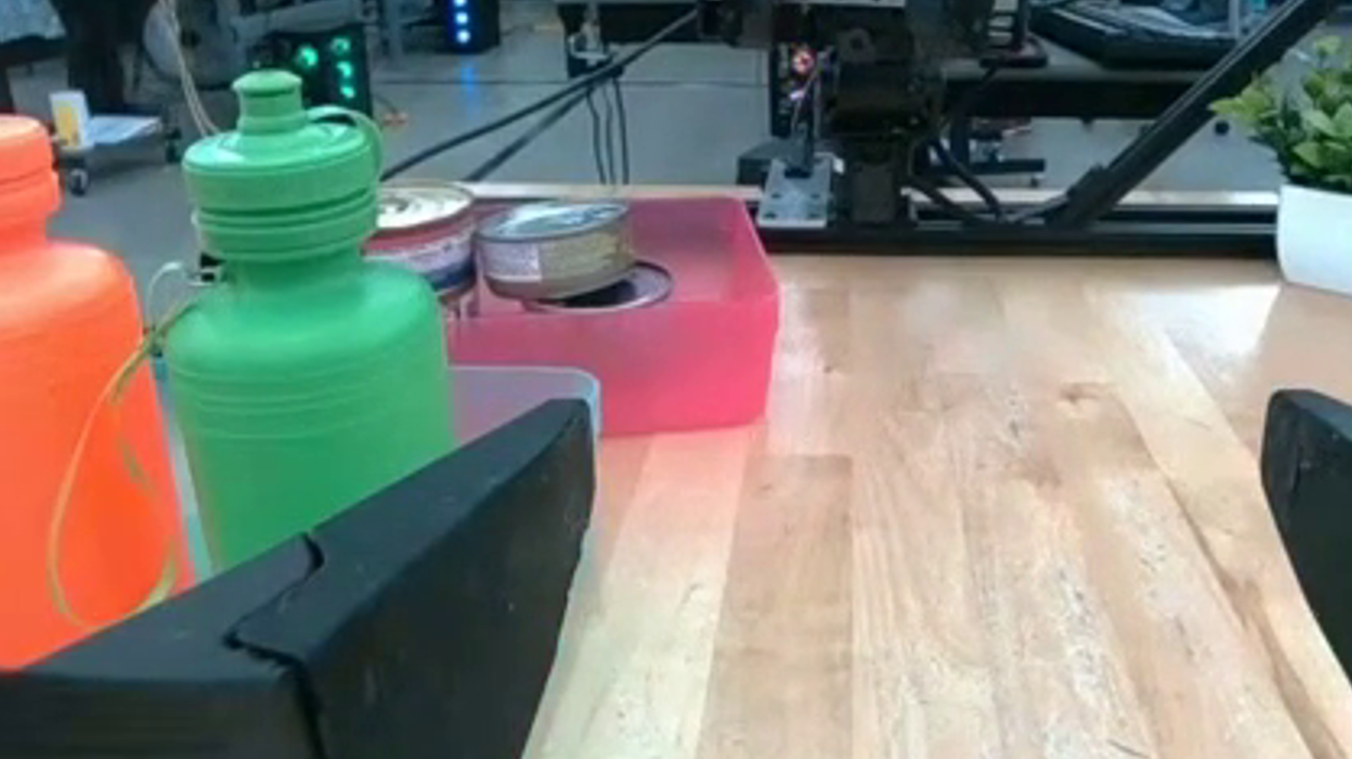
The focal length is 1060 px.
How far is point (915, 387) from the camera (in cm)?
55.2
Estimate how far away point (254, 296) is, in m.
0.27
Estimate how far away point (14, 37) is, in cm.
377.5
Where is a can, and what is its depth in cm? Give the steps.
Pixel: (552, 248)
Opposite edges: (480, 260), (630, 239)
Span in the image = √((630 - 480)² + (260 - 239)²) = 151 px
True span ≈ 8.0 cm
Depth = focal length × true span / span in the image = 1060 × 8.0 / 151 = 56.2 cm
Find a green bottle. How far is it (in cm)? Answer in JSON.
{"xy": [299, 348], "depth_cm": 27.0}
